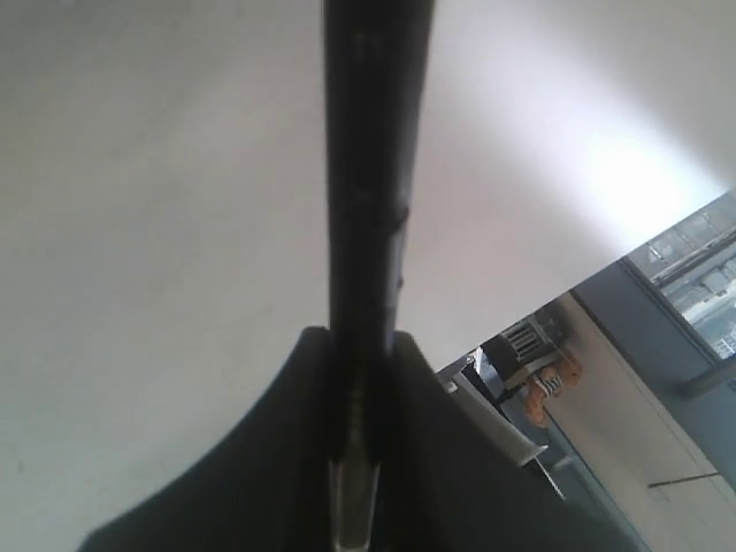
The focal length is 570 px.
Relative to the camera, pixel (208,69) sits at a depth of 110 mm.
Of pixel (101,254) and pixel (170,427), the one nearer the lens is pixel (101,254).
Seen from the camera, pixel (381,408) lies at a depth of 100 mm.
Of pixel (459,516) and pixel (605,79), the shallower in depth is pixel (459,516).
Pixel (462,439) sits 80 mm from the camera.
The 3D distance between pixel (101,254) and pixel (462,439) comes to 92 mm.
